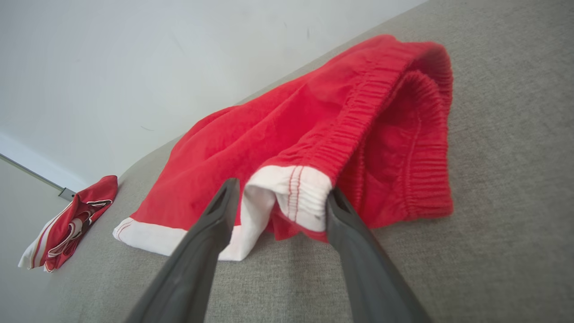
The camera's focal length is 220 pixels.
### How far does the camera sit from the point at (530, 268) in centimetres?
It's about 7.8 centimeters away.

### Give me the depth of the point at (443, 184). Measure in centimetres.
That's 9.1 centimeters.

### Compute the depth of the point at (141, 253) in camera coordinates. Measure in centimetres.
I'd say 23.4 centimeters.

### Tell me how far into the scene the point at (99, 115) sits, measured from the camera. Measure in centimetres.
66.8 centimeters, roughly.

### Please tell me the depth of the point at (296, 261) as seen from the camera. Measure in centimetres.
Estimated at 13.1 centimeters.

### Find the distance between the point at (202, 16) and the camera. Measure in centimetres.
The point at (202, 16) sits about 43.9 centimeters away.

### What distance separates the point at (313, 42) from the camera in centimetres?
That's 45.0 centimeters.

